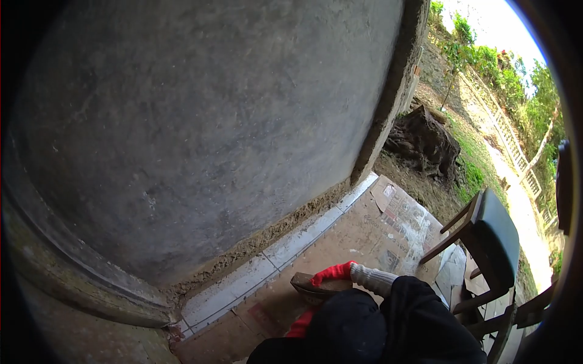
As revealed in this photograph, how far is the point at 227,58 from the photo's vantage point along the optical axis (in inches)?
8.19

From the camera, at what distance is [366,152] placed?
79.8 cm

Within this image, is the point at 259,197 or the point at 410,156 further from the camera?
the point at 410,156

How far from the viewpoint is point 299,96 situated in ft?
1.15

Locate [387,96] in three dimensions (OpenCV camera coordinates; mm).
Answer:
(387, -352, 576)

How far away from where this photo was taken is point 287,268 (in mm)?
632

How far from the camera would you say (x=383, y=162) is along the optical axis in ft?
3.98

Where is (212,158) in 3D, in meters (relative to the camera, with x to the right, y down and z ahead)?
(-0.133, -0.052, 0.312)

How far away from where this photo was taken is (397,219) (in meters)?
0.82

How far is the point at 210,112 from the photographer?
25.1 cm

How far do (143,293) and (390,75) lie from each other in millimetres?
1045

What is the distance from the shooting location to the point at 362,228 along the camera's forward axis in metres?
0.77

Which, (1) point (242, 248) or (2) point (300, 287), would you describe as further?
(1) point (242, 248)

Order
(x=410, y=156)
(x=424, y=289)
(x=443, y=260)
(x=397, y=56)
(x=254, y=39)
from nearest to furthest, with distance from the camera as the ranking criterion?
1. (x=254, y=39)
2. (x=424, y=289)
3. (x=397, y=56)
4. (x=443, y=260)
5. (x=410, y=156)

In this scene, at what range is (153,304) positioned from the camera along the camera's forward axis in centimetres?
34.6

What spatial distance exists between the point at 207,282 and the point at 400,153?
1.47m

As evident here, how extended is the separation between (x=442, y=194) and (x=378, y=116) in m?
1.06

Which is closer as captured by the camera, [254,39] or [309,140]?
[254,39]

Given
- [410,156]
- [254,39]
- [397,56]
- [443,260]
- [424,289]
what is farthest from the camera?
[410,156]

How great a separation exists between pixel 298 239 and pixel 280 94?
21.77 inches

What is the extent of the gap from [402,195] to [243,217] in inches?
35.42

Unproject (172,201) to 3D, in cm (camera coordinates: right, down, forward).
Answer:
(-21.2, 2.5, 30.0)

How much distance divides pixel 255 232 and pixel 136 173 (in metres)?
0.45
